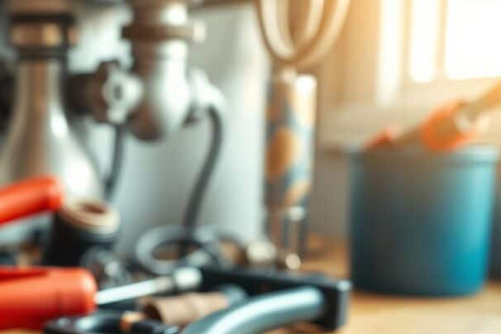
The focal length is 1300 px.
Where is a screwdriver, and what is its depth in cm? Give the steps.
Pixel: (151, 287)
Endpoints: (94, 299), (201, 276)
Size in the image = √((201 − 94)² + (299 − 276)²) = 109 px
True size ≈ 7.1 cm
Distance = focal length × true size / size in the image = 1300 × 7.1 / 109 = 84.7 cm
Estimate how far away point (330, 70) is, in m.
1.223
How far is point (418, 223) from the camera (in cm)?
88.3
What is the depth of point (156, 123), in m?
0.952
